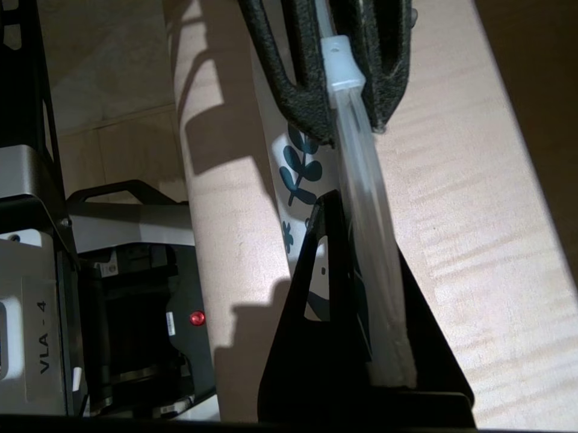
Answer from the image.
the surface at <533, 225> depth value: 21.6 cm
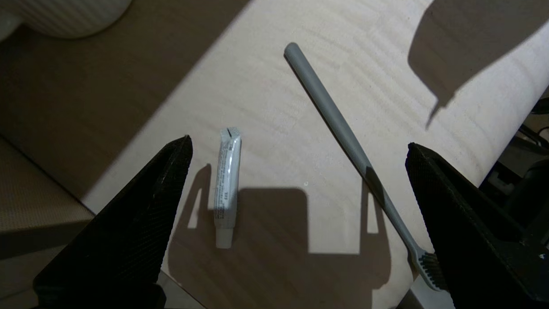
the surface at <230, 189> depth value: 18.3 cm
